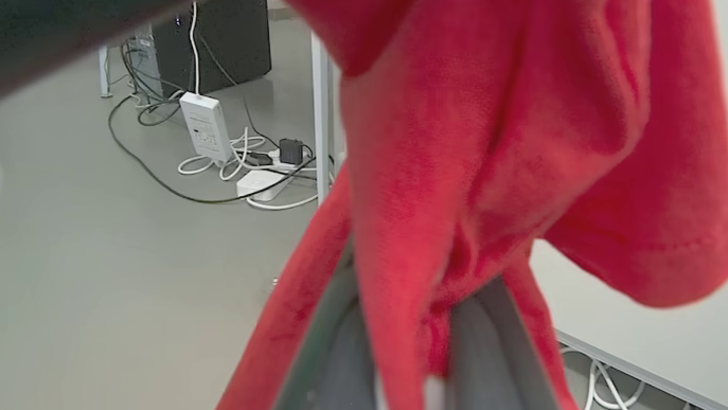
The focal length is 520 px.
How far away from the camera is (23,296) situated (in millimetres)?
1022

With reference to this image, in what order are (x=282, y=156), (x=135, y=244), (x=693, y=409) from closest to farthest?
1. (x=693, y=409)
2. (x=135, y=244)
3. (x=282, y=156)

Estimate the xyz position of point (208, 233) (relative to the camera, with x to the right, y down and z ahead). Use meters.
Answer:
(-0.336, 0.060, 1.183)

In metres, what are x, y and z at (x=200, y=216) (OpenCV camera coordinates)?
(-0.370, 0.025, 1.240)

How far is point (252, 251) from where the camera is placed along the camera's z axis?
1119 millimetres

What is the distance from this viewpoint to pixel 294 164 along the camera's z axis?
143.2 cm

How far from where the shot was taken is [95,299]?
1.004m

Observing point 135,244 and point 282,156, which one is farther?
point 282,156

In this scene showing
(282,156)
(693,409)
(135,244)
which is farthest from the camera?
(282,156)

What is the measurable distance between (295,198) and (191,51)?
898 mm

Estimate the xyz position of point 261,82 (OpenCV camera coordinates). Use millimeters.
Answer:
(-424, -510, 2173)

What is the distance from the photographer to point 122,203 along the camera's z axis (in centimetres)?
130.8

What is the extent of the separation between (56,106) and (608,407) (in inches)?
77.82

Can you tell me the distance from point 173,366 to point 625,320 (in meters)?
0.676

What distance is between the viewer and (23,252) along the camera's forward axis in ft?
3.758

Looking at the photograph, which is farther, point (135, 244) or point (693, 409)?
point (135, 244)

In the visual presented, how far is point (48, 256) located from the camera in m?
1.133

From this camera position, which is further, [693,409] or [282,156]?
[282,156]

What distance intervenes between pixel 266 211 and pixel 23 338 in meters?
0.512

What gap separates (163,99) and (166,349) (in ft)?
3.860

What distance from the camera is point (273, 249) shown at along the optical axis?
1.124m

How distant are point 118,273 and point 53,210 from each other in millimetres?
361

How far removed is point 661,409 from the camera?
731mm
